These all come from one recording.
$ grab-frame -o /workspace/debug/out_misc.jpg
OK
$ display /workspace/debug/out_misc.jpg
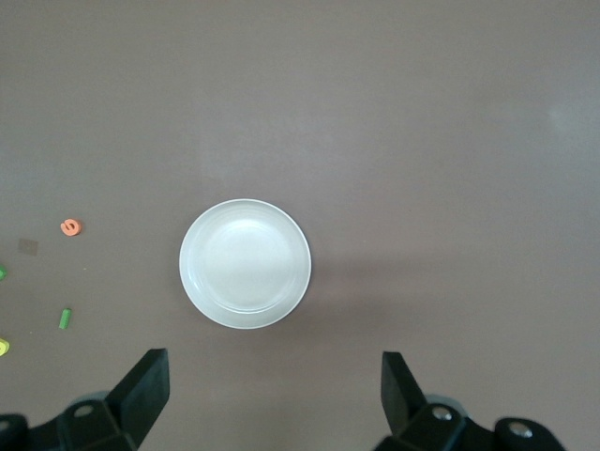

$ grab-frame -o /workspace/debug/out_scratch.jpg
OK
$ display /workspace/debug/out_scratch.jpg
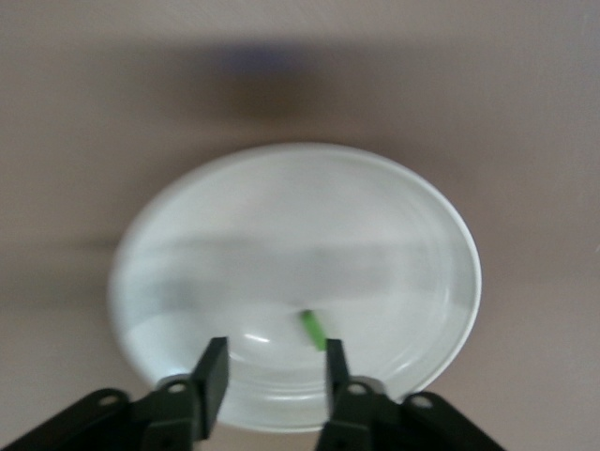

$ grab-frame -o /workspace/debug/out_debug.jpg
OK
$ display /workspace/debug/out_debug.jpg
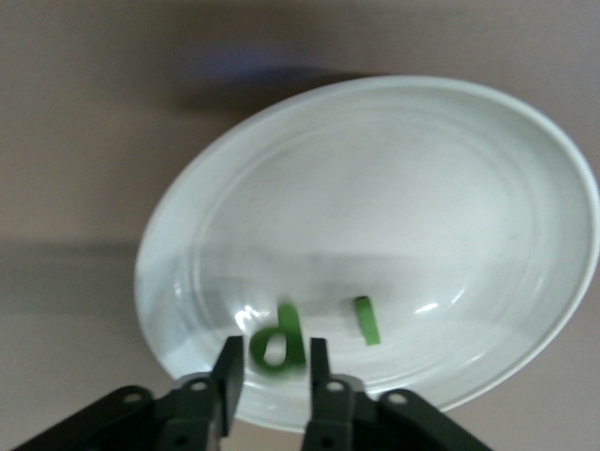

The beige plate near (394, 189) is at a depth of 15.3 centimetres.
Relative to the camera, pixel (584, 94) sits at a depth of 14.1 centimetres.
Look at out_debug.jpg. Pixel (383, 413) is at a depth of 10.6 centimetres.
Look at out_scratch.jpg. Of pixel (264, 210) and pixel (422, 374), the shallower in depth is pixel (264, 210).
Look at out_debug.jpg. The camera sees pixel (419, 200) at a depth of 15.7 centimetres.
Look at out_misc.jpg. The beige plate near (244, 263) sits 56.5 centimetres from the camera.
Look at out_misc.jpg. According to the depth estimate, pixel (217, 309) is 56.1 centimetres from the camera.
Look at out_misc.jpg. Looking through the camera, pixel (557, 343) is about 58.5 centimetres away.
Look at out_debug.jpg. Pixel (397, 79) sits 11.4 centimetres from the camera.
